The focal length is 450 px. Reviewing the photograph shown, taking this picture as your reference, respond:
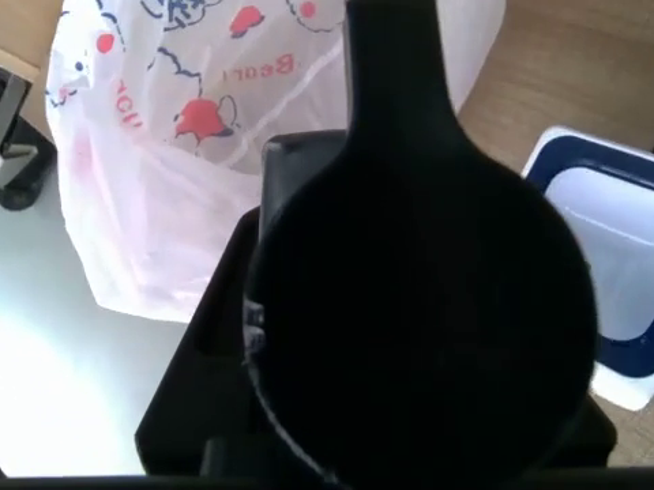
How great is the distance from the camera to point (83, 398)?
1.42 meters

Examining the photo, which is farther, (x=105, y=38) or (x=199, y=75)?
(x=199, y=75)

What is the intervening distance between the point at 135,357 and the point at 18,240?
0.85 meters

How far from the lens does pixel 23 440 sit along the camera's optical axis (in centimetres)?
149.5

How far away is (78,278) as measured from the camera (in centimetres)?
155.3

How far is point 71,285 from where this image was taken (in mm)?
1564

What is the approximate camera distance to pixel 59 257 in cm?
162.3

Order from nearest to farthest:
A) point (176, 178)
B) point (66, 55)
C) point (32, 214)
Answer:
point (66, 55), point (176, 178), point (32, 214)

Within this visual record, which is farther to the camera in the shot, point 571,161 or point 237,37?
point 237,37

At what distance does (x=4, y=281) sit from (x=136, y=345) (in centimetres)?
81.5

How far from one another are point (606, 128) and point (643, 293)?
0.12 m

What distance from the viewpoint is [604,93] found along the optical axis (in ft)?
0.93

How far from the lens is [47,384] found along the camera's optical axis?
4.937ft

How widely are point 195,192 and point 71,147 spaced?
9.3 centimetres

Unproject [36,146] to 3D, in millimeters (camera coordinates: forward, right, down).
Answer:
(1594, -1089, -370)

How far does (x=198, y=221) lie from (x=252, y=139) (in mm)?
95

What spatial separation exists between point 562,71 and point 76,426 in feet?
5.37

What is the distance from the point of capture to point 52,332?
1.55 meters

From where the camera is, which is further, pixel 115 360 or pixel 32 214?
pixel 32 214

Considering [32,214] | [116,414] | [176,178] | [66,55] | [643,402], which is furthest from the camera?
[32,214]

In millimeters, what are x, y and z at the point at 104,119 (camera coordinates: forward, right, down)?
(280, -145, -82)

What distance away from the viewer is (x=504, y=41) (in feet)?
1.04

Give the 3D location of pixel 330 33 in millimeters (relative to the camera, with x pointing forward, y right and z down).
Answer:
(358, 2, -171)
